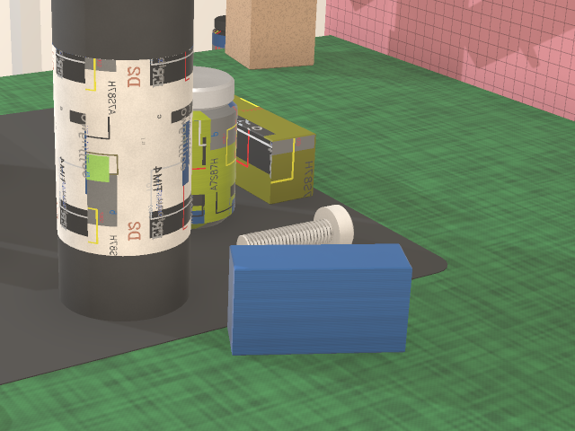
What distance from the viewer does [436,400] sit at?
62.5cm

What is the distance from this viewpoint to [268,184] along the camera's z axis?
2.833ft

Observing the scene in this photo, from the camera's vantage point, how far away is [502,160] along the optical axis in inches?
38.68

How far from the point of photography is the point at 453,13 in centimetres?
119.3

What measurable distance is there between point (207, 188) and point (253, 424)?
24.4 cm

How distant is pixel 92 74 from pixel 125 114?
0.027 meters

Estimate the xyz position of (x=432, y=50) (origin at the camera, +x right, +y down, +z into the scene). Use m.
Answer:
(0.144, -0.164, 1.226)

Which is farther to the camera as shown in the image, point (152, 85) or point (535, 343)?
point (535, 343)

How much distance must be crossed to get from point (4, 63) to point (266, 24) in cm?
218.9

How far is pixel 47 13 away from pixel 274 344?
8.999 ft

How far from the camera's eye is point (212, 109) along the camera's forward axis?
79.3cm

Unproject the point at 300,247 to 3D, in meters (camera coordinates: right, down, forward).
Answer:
(0.007, 0.017, 0.670)

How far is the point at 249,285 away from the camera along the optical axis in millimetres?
644

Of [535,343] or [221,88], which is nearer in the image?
[535,343]

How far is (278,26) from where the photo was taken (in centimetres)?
120.1

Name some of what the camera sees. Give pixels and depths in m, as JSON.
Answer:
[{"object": "bolt", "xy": [315, 232], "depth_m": 0.775}]

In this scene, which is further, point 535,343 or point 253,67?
point 253,67

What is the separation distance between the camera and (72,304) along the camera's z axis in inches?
27.44
